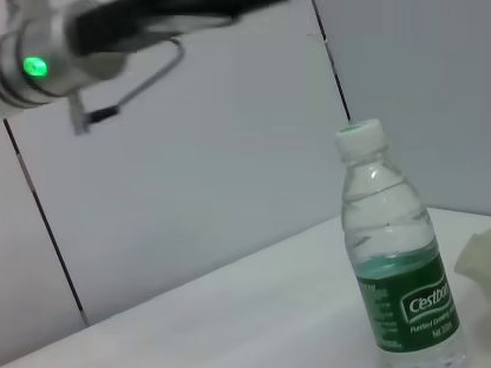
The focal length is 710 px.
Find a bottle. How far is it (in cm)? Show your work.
Location: (390, 234)
Opposite edges: (353, 266), (436, 242)
Apparent span = sqrt((436 - 353)^2 + (266 - 242)^2) = 86 px
Real span: about 5.6 cm
Depth = focal length * real span / apparent span = 710 * 5.6 / 86 = 46.2 cm
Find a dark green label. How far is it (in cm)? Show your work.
Location: (410, 302)
Opposite edges: (396, 258), (423, 349)
Apparent span = sqrt((423 - 396)^2 + (349 - 258)^2) = 95 px
Real span: about 6.3 cm
Depth = focal length * real span / apparent span = 710 * 6.3 / 95 = 47.1 cm
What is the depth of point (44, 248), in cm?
78.9
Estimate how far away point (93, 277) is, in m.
0.815
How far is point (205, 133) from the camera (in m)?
0.865
